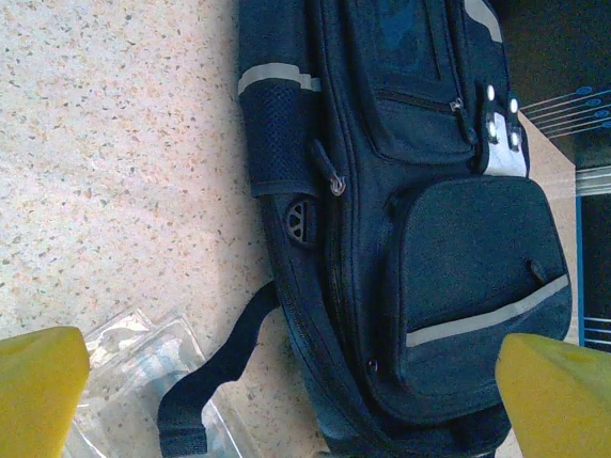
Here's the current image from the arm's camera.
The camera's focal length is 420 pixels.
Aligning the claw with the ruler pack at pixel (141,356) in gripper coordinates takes 3.4 in to the left and 4.6 in down.
